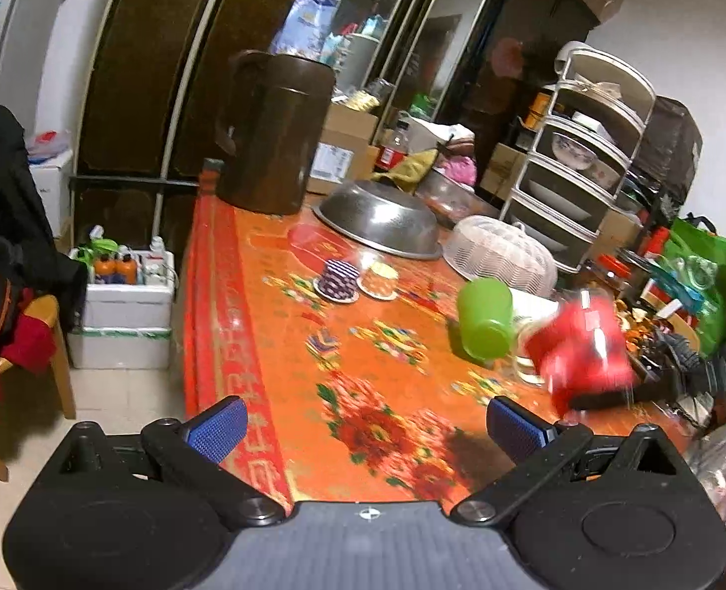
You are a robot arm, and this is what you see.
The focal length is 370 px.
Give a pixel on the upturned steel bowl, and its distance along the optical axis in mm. [381, 220], 611mm
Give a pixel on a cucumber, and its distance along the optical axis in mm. This photo doesn't show any cucumber.
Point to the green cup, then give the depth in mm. [483, 327], 376mm
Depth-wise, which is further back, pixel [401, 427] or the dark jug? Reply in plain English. Ranking pixel [401, 427] and the dark jug by depth, the farther comes out as the dark jug.
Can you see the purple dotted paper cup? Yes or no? yes
